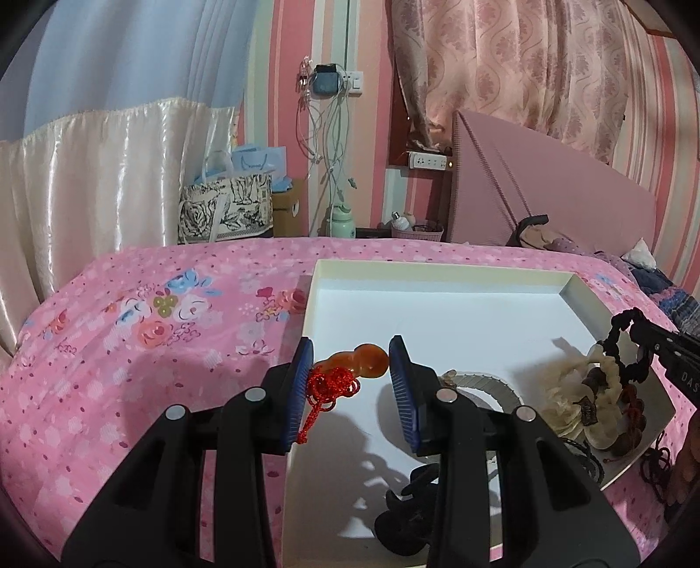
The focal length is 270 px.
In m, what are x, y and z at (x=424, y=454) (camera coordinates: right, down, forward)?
(0.021, 0.049, 0.062)

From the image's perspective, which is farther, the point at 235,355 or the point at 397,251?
the point at 397,251

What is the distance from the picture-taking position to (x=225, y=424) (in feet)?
0.197

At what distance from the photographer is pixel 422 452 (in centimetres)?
6.2

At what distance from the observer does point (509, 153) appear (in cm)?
83.3

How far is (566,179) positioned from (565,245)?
41.6cm

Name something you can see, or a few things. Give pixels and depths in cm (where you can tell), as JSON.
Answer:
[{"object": "white tray", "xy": [437, 270], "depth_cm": 26.3}, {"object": "red knotted cord", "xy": [332, 386]}, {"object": "orange gourd pendant", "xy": [369, 361], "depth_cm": 11.0}]

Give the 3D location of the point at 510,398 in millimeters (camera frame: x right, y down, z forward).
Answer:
(103, 76, 138)

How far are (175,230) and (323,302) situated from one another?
383 millimetres

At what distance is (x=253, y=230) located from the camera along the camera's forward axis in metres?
0.601

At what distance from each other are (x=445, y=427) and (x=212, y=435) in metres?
0.067

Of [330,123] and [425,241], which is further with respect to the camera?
[330,123]

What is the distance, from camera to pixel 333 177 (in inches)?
37.35

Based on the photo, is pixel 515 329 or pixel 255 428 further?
pixel 515 329

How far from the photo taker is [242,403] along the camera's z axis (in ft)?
0.228

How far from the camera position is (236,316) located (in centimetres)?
22.6

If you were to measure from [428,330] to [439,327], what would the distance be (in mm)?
12

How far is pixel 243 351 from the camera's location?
195 millimetres
